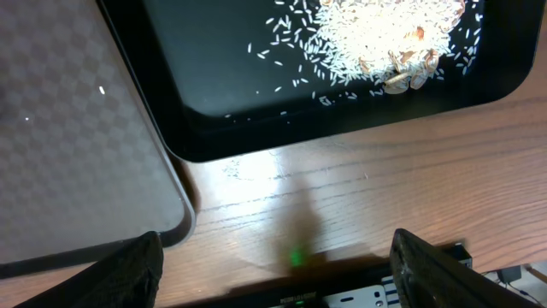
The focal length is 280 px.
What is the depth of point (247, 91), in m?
0.237
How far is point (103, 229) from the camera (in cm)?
30.7
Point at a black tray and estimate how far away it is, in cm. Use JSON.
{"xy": [257, 128], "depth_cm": 24.5}
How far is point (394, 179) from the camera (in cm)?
28.5
